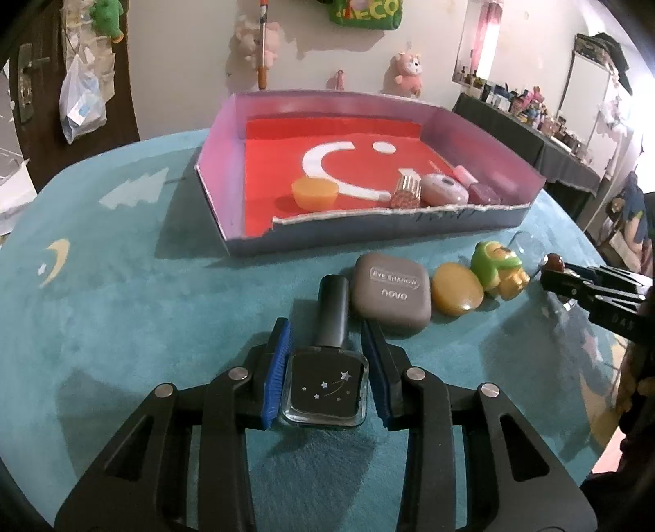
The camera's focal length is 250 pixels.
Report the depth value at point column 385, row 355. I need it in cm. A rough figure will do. 9 cm.
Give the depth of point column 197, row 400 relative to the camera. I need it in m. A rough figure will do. 0.06 m.
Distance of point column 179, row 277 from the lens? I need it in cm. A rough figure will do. 15 cm.
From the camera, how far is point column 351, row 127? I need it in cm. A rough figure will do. 31 cm.
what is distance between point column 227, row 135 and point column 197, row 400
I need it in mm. 222 mm.
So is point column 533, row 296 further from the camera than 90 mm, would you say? Yes.
